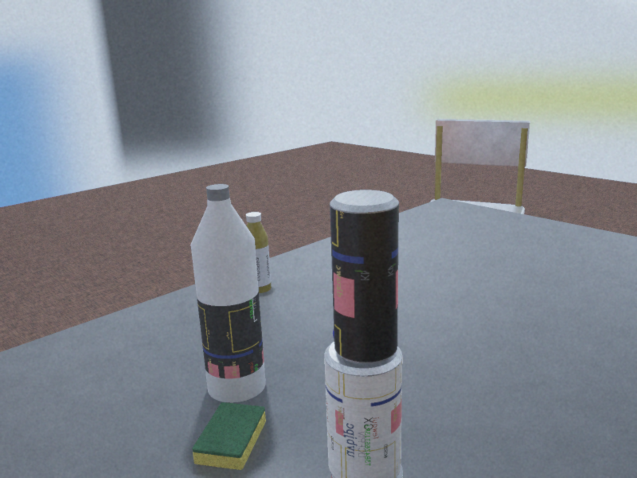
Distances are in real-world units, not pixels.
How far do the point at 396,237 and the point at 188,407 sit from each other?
52.1 centimetres

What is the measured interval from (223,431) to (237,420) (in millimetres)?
27

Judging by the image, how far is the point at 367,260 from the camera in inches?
16.99

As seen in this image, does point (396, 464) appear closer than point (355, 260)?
No

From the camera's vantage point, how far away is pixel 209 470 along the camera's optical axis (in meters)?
0.706

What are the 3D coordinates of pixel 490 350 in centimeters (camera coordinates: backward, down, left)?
(-94.6, 18.4, -28.2)

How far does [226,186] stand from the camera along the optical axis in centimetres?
77.8

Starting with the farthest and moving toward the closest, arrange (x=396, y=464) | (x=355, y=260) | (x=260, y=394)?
(x=260, y=394) → (x=396, y=464) → (x=355, y=260)

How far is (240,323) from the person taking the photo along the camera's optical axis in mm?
800

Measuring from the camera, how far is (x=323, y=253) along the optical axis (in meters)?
1.401

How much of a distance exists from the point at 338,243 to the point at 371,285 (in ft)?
0.135

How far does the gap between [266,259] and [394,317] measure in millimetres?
741

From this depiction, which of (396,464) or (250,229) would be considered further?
(250,229)

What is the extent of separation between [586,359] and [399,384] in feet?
1.844

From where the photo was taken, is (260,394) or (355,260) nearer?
(355,260)

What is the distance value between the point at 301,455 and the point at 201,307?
23.9cm

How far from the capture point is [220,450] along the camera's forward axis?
0.703 metres

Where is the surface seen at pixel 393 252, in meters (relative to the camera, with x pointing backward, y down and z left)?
(-0.441, 0.011, -0.058)

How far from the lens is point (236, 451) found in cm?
70.0

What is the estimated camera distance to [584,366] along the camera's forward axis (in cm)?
89.3

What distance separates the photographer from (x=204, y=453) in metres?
0.706

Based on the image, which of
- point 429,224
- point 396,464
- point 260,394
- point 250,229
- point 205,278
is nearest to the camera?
point 396,464

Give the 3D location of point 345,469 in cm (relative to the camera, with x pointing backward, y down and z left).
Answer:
(-49.5, 19.8, -2.4)
